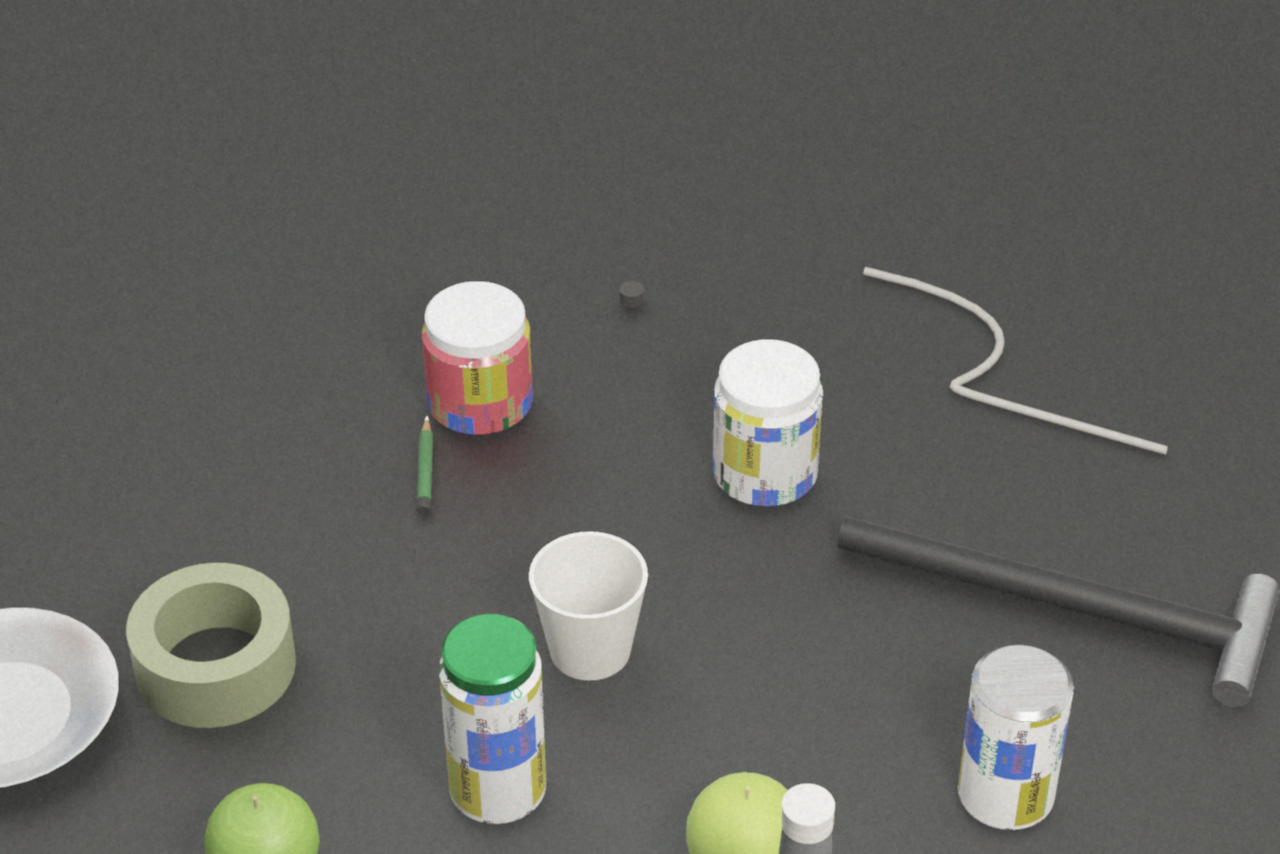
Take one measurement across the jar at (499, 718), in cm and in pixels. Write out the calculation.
True span ~ 6.4 cm
Endpoints: (444, 722), (542, 715)
Apparent span = sqrt((542 - 444)**2 + (722 - 715)**2) = 98 px
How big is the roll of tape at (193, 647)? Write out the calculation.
True span ~ 11.2 cm
Endpoints: (131, 658), (291, 632)
Apparent span = sqrt((291 - 131)**2 + (658 - 632)**2) = 162 px
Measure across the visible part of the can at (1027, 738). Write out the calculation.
True span ~ 6.5 cm
Endpoints: (965, 730), (1063, 744)
Apparent span = sqrt((1063 - 965)**2 + (744 - 730)**2) = 99 px
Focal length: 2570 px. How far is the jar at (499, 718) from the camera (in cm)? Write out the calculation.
Distance from the camera = focal length * true span / apparent span = 2570 * 6.4 / 98 = 167.8 cm
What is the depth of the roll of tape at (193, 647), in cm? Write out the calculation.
Distance from the camera = focal length * true span / apparent span = 2570 * 11.2 / 162 = 177.7 cm
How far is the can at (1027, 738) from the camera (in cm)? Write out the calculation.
Distance from the camera = focal length * true span / apparent span = 2570 * 6.5 / 99 = 168.7 cm
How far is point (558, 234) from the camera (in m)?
2.216
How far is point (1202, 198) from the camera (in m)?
2.250
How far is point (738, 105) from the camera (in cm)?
235.0
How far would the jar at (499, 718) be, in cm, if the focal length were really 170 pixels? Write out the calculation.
Distance from the camera = focal length * true span / apparent span = 170 * 6.4 / 98 = 11.1 cm
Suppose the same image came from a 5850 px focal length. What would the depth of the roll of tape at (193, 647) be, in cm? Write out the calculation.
Distance from the camera = focal length * true span / apparent span = 5850 * 11.2 / 162 = 404.4 cm
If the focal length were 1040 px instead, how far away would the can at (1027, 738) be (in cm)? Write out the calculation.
Distance from the camera = focal length * true span / apparent span = 1040 * 6.5 / 99 = 68.3 cm
